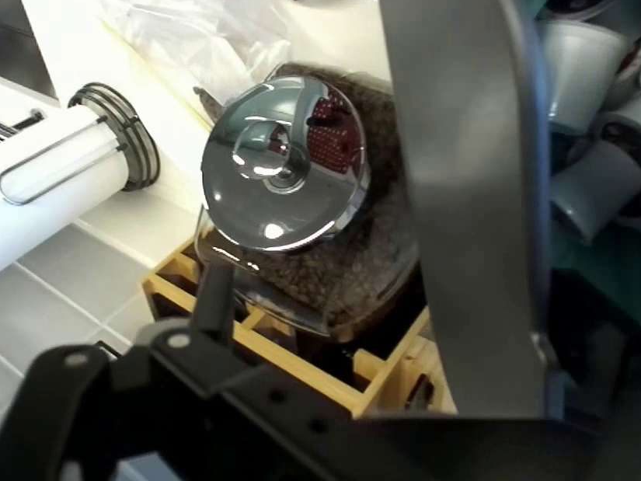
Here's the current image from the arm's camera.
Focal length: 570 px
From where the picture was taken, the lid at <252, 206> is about 39.8 cm away.
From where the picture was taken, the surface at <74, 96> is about 77.4 cm away.
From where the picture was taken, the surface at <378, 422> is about 9.5 cm away.
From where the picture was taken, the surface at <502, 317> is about 16.9 cm away.
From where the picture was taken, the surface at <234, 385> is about 9.3 cm away.
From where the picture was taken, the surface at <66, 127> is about 70.7 cm away.
